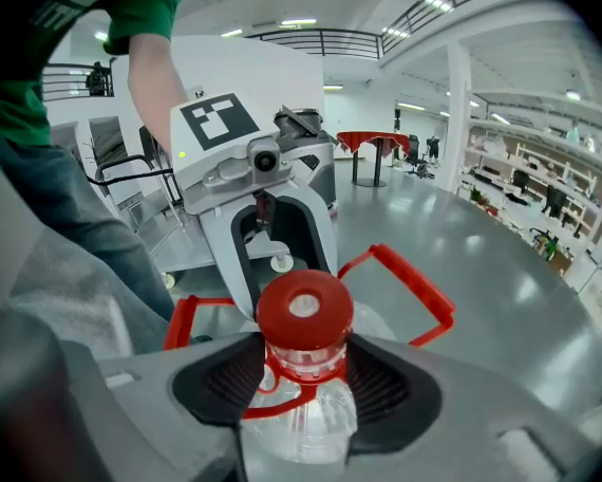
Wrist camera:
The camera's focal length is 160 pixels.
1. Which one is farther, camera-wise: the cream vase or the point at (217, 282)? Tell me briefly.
I can't find the cream vase in this picture.
2. What's the camera depth reading for the point at (420, 235)? Answer in a sentence.
The estimated depth of the point at (420, 235) from the camera is 107.5cm.
3. Depth estimate for the point at (370, 224), please. Tell me briefly.
The point at (370, 224) sits 125.7cm from the camera.
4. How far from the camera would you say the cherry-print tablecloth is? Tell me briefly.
No cherry-print tablecloth in view, so I can't say.
